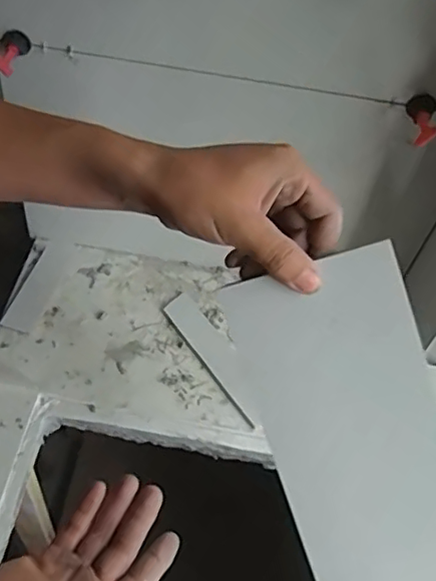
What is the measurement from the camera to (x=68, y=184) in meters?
0.421

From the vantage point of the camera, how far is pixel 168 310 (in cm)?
88.9

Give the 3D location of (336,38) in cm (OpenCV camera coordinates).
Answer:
(13.2, -28.1, 63.1)

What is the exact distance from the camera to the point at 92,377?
0.816m

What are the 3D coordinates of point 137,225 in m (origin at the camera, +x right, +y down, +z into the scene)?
(-0.133, -0.107, 0.953)

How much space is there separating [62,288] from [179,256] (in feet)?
0.636

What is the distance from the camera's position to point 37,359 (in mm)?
815

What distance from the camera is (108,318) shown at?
87.0cm

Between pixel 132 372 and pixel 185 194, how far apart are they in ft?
1.586

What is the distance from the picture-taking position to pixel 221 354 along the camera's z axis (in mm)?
850

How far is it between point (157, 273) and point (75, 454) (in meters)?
0.870

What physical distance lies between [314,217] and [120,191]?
13.9 cm

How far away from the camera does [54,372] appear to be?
809 mm

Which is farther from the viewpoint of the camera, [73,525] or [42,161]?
[73,525]

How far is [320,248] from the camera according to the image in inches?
16.10

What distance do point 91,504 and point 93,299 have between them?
1.342 feet

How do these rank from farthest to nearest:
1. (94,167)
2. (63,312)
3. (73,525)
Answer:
(63,312) > (73,525) > (94,167)

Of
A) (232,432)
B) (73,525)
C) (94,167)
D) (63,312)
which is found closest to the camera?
(94,167)

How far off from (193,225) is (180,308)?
50.7 centimetres

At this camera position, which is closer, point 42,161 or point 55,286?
point 42,161

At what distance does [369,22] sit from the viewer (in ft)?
1.994

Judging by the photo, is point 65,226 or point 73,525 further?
point 65,226

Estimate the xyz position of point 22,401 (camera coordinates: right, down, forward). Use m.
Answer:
(-0.260, 0.147, 0.777)
